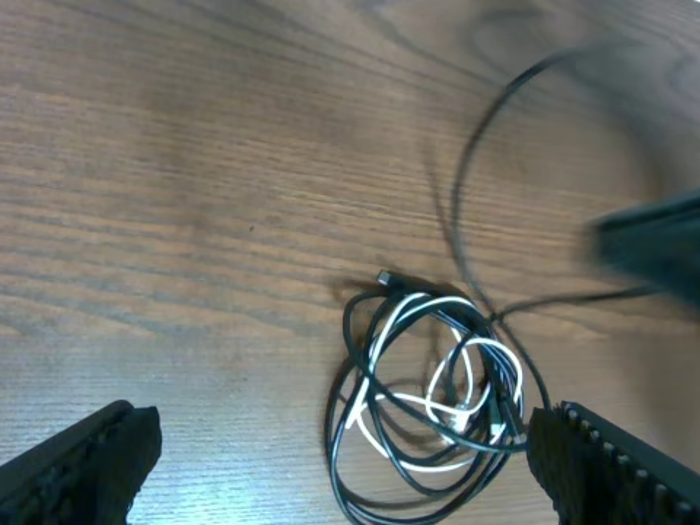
From the lens, the surface at 24,379 is about 0.264 metres away.
From where the picture was taken, the surface at 72,172 is about 0.279 metres away.
The camera's distance to the surface at 388,88 comes out to 0.360 metres.
The depth of the surface at 521,315 is 0.391 metres.
From the camera's viewpoint, the farther of the surface at 311,43 and the surface at 67,35 is the surface at 311,43.
